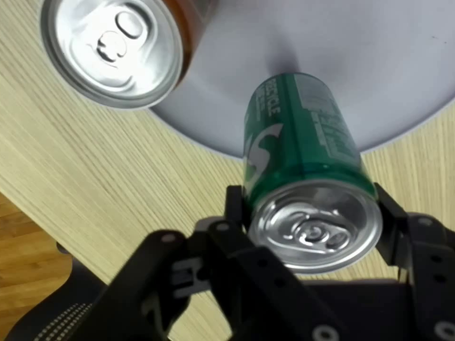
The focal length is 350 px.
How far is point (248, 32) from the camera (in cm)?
22.5
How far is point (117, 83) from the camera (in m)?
0.139
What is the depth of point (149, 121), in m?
0.272
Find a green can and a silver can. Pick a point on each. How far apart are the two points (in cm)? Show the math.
Green can: pixel (310, 194), depth ≈ 13.2 cm
Silver can: pixel (119, 43), depth ≈ 13.0 cm
Gap across the image ≈ 9.2 cm
Depth gap = 13.2 − 13.0 = 0.2 cm
Straight-line distance = √(gap across the image² + depth gap²) = √(9.2² + 0.2²) = 9.2 cm
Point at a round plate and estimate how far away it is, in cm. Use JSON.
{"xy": [397, 52], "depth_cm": 23.0}
